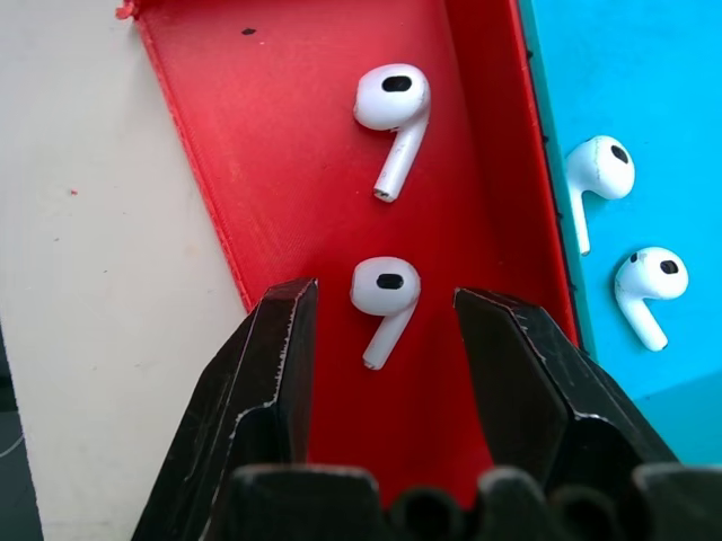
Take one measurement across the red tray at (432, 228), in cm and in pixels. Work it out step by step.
True size ≈ 7.7 cm
Opposite edges: (231, 265), (553, 207)
Apparent size = √((553 - 231)² + (265 - 207)²) = 327 px
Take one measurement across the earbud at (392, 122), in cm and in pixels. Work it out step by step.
True size ≈ 3.2 cm
Opposite edges: (392, 64), (392, 201)
Apparent size = 201 - 64 = 137 px
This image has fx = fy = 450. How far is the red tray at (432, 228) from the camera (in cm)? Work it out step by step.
Depth = focal length × true size / apparent size = 450 × 7.7 / 327 = 10.6 cm
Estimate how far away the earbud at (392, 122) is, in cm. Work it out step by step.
Depth = focal length × true size / apparent size = 450 × 3.2 / 137 = 10.5 cm
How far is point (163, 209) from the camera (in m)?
0.114
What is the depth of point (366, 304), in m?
0.112
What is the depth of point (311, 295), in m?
0.105
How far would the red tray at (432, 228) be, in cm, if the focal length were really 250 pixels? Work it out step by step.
Depth = focal length × true size / apparent size = 250 × 7.7 / 327 = 5.9 cm
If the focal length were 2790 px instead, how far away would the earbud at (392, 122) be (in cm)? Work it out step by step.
Depth = focal length × true size / apparent size = 2790 × 3.2 / 137 = 65.2 cm
